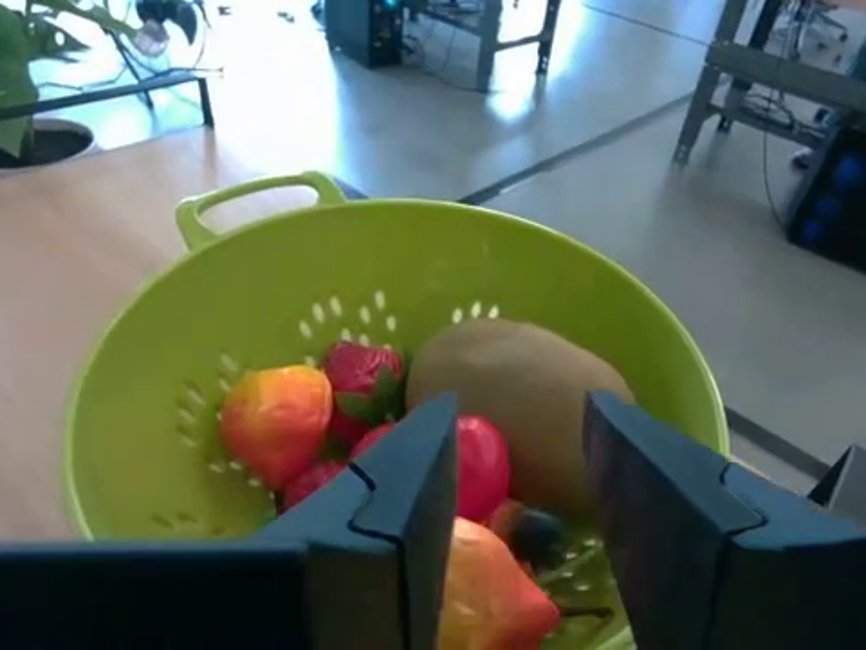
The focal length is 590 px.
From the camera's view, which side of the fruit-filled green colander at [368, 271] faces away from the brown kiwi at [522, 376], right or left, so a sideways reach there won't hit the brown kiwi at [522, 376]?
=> Left.
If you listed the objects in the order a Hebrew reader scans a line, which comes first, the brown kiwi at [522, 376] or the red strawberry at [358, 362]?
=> The brown kiwi.
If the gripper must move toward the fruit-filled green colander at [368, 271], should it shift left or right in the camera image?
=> Left.
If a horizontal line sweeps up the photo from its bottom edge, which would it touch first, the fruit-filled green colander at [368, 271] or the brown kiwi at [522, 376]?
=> The brown kiwi.
